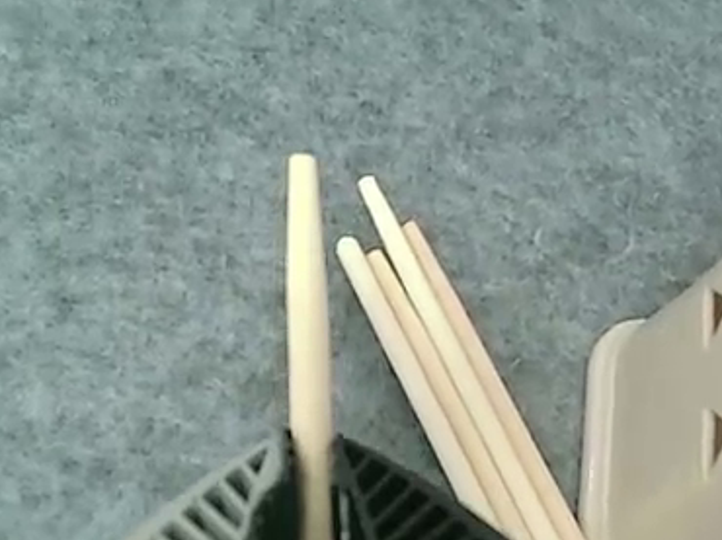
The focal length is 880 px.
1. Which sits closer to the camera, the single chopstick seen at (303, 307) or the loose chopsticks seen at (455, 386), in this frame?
the single chopstick
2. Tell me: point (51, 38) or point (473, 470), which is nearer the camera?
point (473, 470)
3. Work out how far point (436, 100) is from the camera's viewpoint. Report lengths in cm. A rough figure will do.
23 centimetres
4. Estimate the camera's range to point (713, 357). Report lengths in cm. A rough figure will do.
16 centimetres
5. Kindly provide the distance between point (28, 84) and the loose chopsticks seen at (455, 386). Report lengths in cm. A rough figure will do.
12 centimetres
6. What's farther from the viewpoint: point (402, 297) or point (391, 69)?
point (391, 69)
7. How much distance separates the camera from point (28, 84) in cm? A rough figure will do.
20 centimetres
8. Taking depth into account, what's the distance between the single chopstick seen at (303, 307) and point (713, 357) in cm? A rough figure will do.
8 centimetres
